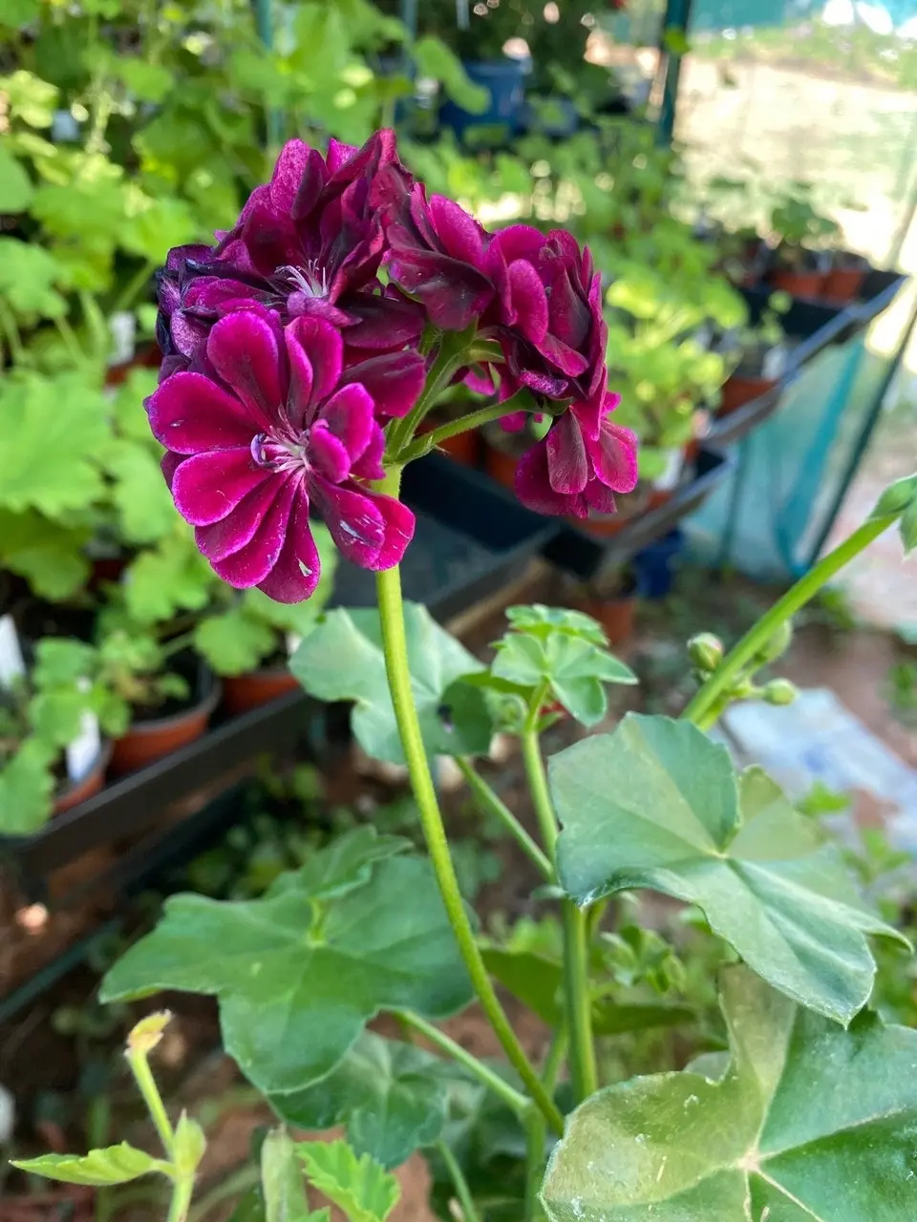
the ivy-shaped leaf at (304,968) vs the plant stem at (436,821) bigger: the plant stem
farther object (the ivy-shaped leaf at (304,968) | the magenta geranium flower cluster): the ivy-shaped leaf
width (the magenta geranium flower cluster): 76 millimetres
